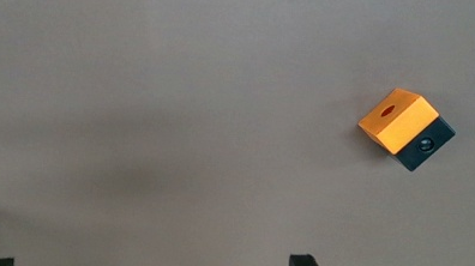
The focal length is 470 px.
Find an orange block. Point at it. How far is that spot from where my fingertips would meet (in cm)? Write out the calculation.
Where the fingertips would meet: pixel (153, 264), depth ≈ 16.4 cm
Orange block: pixel (403, 114), depth ≈ 55.4 cm
Forward = object depth − fingertip depth = 55.4 − 16.4 = 39.0 cm
Right of the fingertips ≈ 27.4 cm
Down from the fingertips ≈ -3.7 cm
Distance = √(forward² + right² + down²) = √(39.0² + 27.4² + (-3.7)²) = 47.8 cm
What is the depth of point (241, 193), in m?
0.66
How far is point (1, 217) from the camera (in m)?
0.68
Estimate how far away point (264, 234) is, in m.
0.66
